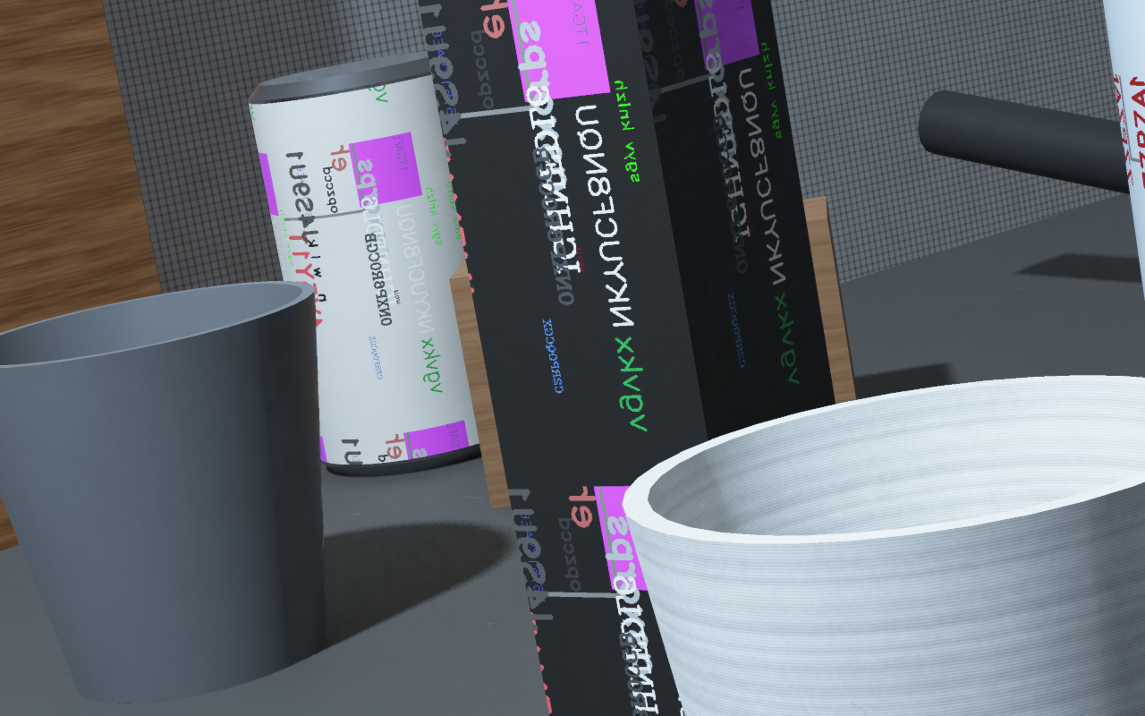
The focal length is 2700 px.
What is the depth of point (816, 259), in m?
0.73
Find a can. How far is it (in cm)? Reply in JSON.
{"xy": [371, 258], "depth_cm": 80.6}
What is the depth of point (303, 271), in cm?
81.7
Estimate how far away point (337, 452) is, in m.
0.83
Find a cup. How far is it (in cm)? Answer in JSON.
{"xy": [170, 486], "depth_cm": 60.6}
